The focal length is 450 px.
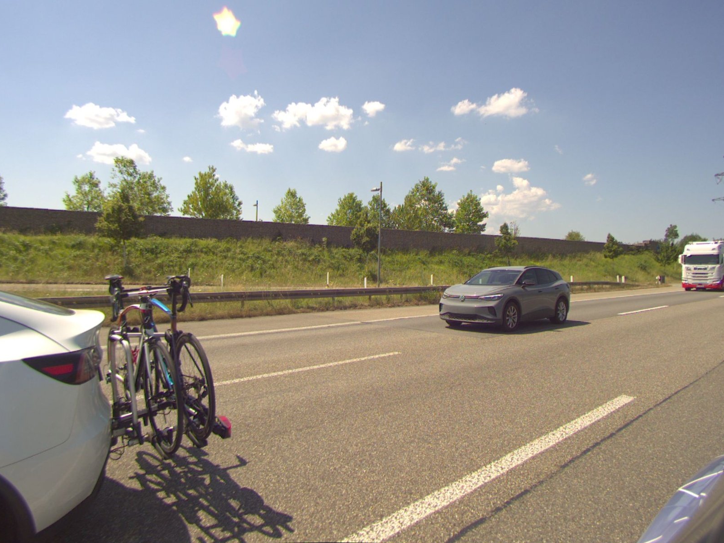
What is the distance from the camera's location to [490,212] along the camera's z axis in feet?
214

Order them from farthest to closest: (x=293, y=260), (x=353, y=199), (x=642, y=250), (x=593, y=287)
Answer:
(x=642, y=250), (x=353, y=199), (x=293, y=260), (x=593, y=287)

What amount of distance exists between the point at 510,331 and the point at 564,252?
57.1 meters

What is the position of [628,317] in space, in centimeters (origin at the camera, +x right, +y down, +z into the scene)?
(813, 136, 1438)

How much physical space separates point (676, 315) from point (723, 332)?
4.46m

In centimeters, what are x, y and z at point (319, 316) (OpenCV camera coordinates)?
(-133, 135, 1378)

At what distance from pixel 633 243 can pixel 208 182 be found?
7017 cm

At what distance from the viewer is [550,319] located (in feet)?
45.2

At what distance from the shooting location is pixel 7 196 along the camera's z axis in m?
48.1

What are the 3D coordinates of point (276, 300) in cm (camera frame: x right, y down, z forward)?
(-348, 113, 1799)

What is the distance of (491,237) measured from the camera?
179 feet

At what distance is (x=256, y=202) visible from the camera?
41.4 meters

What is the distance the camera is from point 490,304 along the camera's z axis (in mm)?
11240

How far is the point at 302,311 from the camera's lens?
50.2ft

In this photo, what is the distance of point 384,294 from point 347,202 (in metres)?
55.5

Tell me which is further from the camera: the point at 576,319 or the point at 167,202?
the point at 167,202

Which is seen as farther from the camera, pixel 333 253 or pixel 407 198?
pixel 407 198

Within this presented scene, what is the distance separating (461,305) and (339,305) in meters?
6.12

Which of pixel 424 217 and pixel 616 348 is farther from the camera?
pixel 424 217

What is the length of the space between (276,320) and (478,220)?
56218 mm

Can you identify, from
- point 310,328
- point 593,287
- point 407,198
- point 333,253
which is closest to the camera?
point 310,328

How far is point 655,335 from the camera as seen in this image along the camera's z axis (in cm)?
1082

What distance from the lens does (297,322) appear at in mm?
12335
